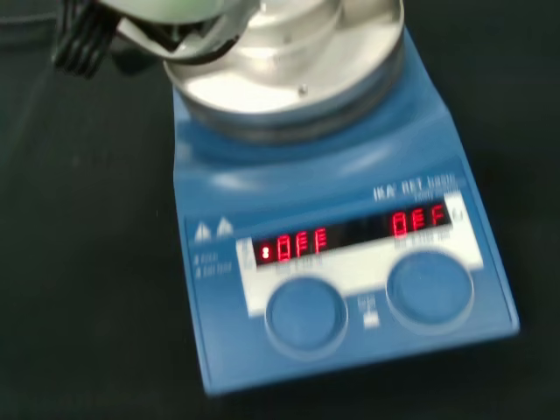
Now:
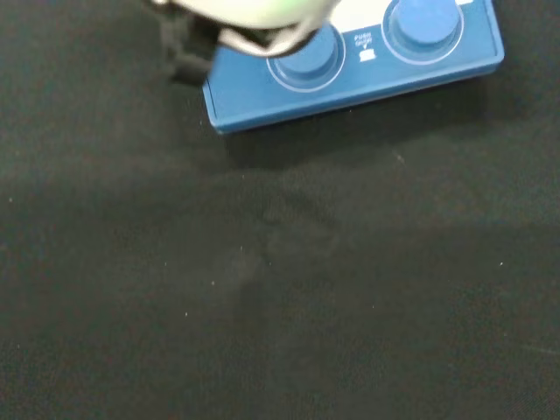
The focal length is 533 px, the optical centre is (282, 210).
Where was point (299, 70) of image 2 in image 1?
[299, 339]
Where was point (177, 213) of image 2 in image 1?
out of view
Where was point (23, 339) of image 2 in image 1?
out of view
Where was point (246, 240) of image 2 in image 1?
out of view
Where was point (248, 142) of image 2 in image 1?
[245, 399]
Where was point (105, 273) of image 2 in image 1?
out of view
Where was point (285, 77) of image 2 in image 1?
[284, 340]
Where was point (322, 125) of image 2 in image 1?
[324, 382]
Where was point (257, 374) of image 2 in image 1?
out of view
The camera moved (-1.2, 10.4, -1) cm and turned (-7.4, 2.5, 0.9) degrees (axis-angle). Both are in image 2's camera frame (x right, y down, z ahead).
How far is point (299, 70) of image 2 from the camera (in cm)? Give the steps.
Same point in image 1: (299, 339)
Lens distortion: small
With the camera's turn undone = (299, 339) rotated by (7.4, -2.5, -0.9) degrees = (277, 268)
Shift in y = 268 − 70 = 198 px
Pixels from centre = 268 − 210 = 58 px
Depth = (focal length × move down − pixels from centre × move ahead) / shift = (533 × 10.4 − 58 × (-1)) / 198 = (5543.2 − (-58)) / 198 = 5601.2 / 198 = 28.3 cm
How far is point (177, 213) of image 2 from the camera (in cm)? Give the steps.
Same point in image 1: out of view, so can't triangulate
Estimated depth ≈ 29.4 cm
